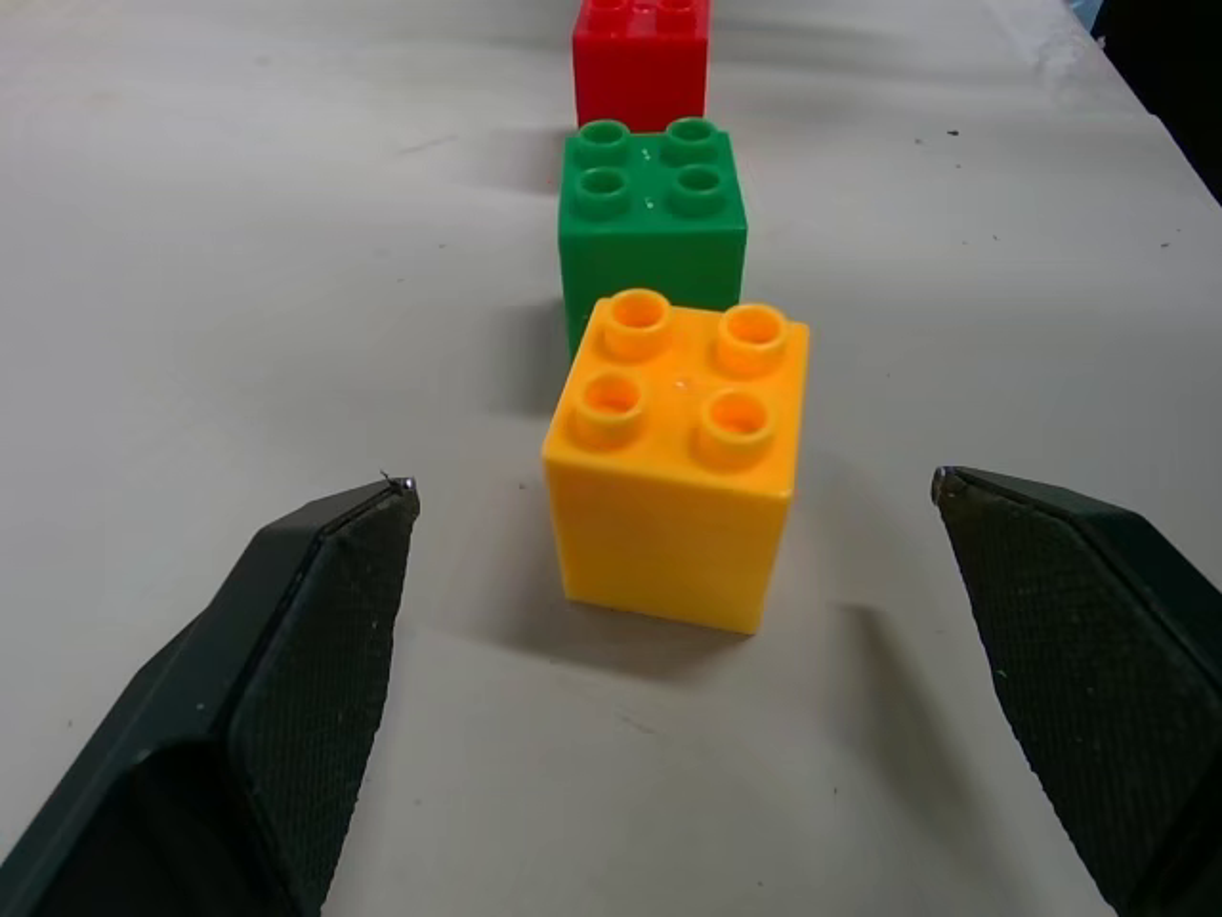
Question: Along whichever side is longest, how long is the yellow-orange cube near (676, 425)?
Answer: roughly 4.5cm

